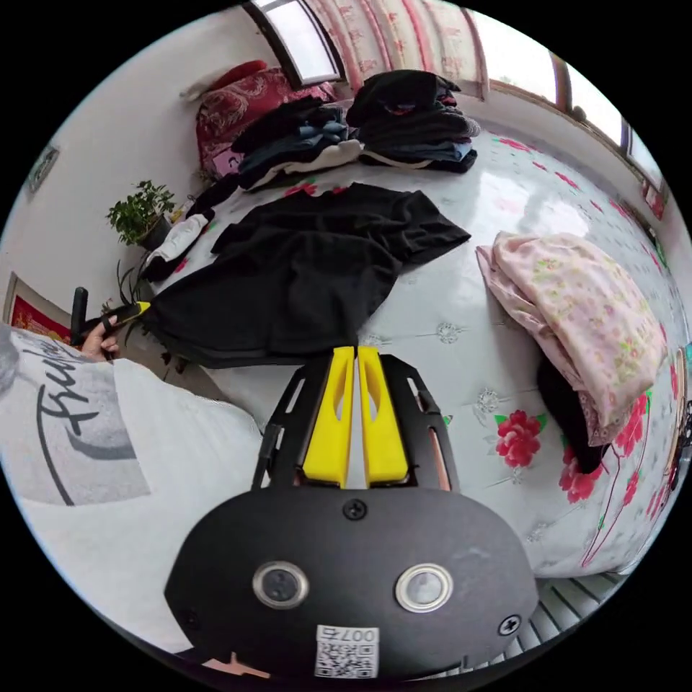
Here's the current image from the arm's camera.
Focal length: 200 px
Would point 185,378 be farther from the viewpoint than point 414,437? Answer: yes
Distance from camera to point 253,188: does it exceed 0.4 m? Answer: yes
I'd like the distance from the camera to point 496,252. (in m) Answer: 0.284 m
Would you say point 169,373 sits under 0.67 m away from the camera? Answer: no
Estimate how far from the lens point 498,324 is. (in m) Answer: 0.270 m
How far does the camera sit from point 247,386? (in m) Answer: 0.352 m
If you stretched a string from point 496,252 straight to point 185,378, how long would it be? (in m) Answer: 2.221 m
